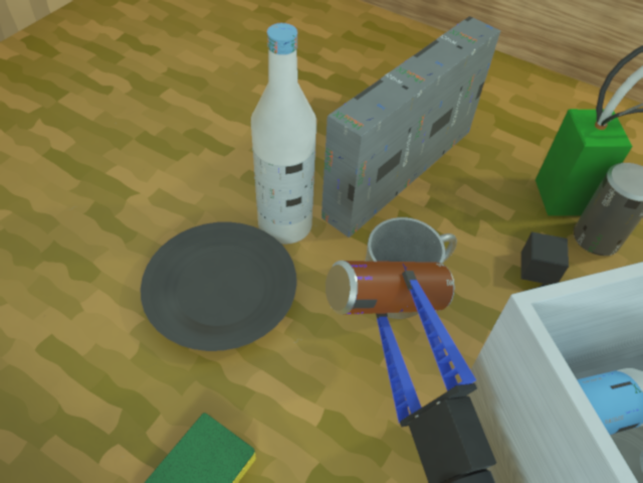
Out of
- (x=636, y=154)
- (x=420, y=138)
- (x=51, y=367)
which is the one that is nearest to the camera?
(x=51, y=367)

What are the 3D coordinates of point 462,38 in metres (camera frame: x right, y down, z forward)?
(0.193, -0.276, 0.795)

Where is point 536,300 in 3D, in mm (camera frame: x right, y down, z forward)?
(183, 50, 499)

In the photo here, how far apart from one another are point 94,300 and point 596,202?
25.96 inches

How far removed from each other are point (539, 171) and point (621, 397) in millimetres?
411

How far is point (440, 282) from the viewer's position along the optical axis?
60.5 cm

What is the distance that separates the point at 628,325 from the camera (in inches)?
24.25

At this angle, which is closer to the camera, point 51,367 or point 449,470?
point 449,470

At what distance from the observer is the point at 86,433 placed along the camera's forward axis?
633mm

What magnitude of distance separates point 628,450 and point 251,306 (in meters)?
0.459

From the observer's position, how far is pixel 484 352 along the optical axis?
22.62 inches

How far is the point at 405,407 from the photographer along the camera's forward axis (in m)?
0.585

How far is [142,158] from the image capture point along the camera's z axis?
0.893 metres

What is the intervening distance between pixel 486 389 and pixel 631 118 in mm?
657

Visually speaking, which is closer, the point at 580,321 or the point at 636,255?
the point at 580,321

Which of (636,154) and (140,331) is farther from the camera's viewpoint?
(636,154)

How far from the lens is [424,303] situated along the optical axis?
55.7 centimetres

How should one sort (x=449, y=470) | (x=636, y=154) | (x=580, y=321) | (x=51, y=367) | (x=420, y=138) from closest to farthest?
(x=449, y=470), (x=580, y=321), (x=51, y=367), (x=420, y=138), (x=636, y=154)

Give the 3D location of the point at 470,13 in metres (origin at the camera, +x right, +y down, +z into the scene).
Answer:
(0.278, -0.424, 1.087)

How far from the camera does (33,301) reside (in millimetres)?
731

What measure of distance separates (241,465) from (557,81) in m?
0.860

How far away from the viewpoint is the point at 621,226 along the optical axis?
756 millimetres

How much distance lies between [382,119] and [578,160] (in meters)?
0.278
